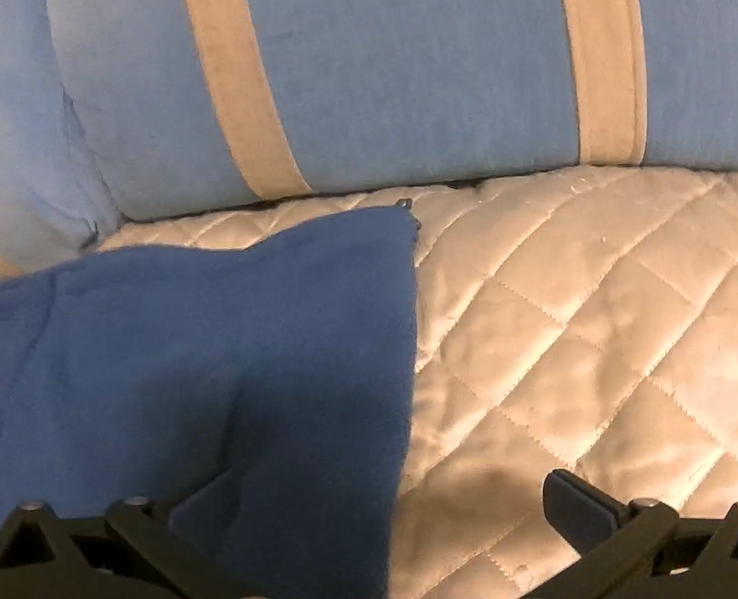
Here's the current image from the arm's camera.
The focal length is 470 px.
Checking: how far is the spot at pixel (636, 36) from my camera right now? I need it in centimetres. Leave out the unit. 21.2
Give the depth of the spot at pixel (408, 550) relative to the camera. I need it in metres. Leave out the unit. 0.183
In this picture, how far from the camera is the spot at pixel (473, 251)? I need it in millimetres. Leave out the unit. 255
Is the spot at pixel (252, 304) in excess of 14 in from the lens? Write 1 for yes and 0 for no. 0
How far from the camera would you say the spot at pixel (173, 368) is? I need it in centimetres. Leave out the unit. 23.2
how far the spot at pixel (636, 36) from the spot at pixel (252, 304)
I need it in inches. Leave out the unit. 10.3
